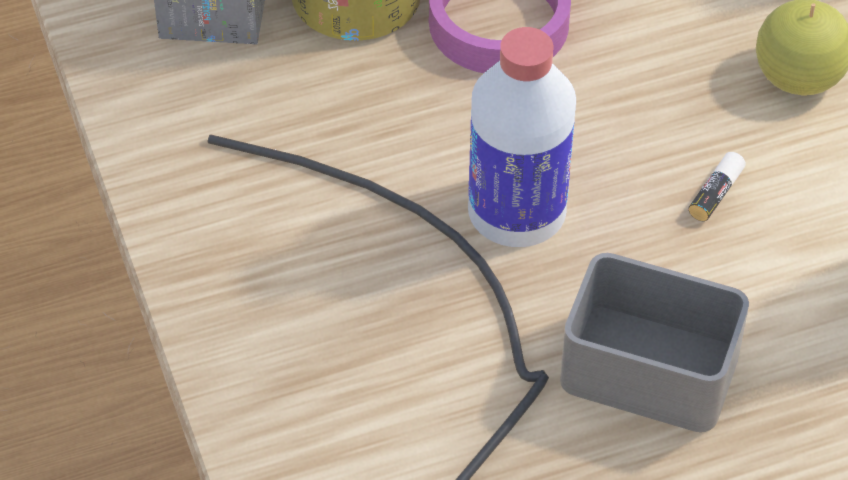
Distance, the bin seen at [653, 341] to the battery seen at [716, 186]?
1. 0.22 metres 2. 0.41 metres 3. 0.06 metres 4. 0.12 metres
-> 4
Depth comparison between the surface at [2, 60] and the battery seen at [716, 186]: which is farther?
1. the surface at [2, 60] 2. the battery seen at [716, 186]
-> 1
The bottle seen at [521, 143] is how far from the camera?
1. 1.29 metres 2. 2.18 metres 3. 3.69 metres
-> 1
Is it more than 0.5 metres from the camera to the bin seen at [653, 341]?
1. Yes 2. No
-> 1
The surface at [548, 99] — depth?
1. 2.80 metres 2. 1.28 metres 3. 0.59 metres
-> 2
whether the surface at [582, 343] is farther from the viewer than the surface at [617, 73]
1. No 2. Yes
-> 1
